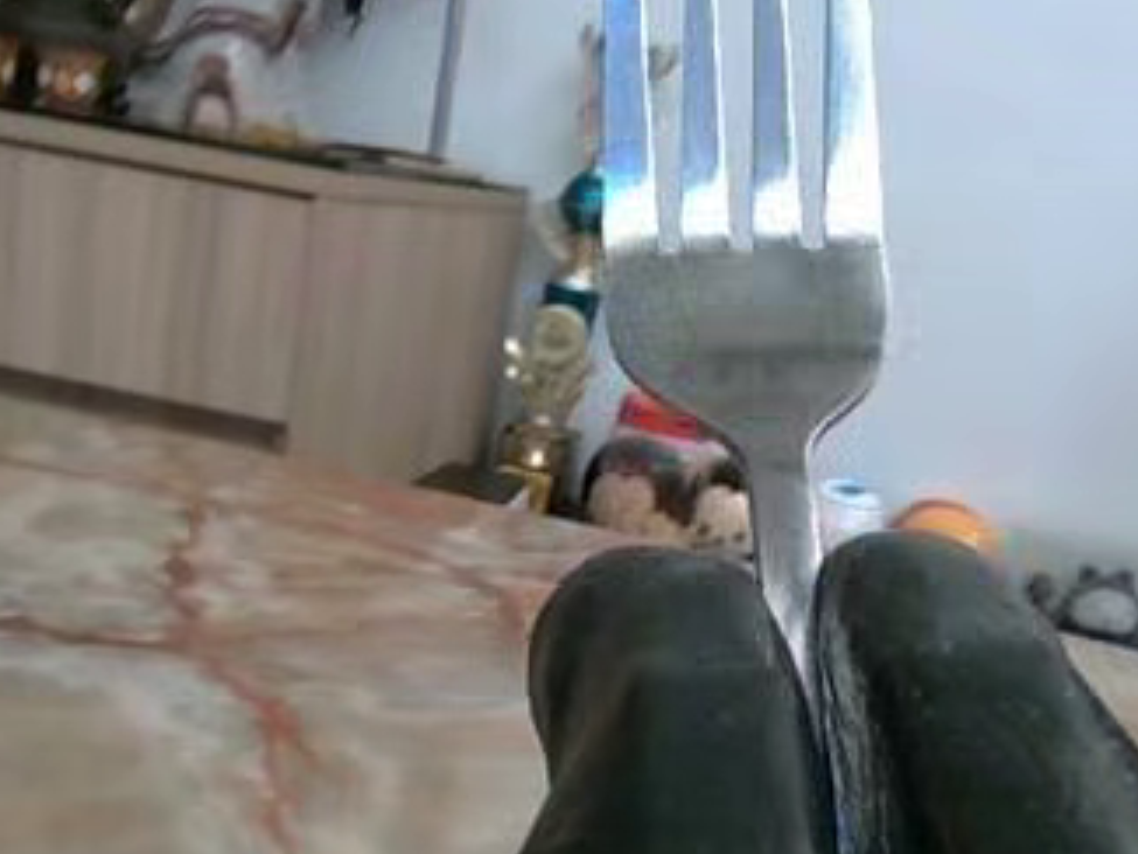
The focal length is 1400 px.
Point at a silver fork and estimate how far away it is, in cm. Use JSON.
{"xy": [751, 334], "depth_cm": 11.3}
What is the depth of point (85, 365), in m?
0.944
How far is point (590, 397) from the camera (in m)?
1.481
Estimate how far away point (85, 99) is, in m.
0.953
